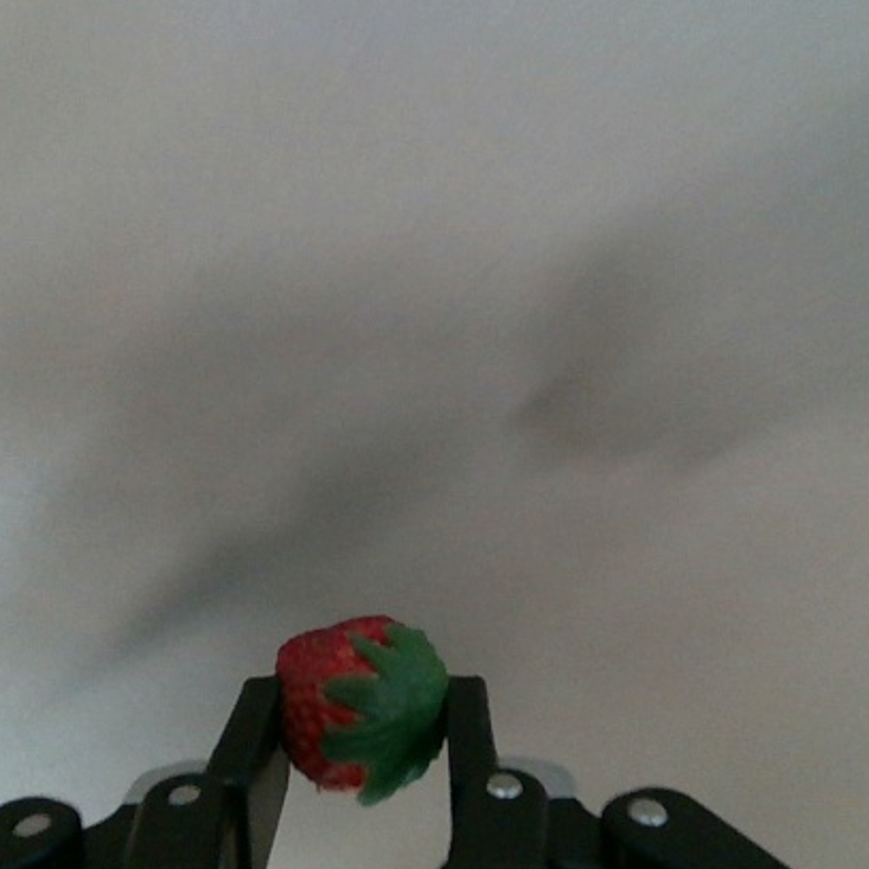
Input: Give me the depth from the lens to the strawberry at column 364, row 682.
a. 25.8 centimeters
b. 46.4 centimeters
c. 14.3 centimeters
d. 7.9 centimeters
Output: c.
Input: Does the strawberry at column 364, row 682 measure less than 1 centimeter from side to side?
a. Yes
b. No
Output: b.
